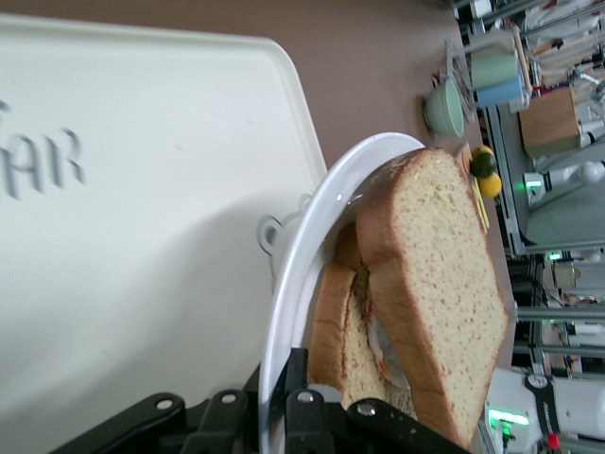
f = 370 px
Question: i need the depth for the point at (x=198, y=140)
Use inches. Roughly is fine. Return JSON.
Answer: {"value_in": 11}

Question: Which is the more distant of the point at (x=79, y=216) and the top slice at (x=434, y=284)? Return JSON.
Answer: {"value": "point at (x=79, y=216)"}

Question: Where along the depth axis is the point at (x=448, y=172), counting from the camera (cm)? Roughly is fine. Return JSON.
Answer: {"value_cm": 20}

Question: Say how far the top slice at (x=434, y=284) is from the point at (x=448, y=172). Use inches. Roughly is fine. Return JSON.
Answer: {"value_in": 3}

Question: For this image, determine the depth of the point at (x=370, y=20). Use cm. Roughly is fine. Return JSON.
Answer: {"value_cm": 60}

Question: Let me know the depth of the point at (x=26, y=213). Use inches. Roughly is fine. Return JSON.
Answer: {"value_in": 7}

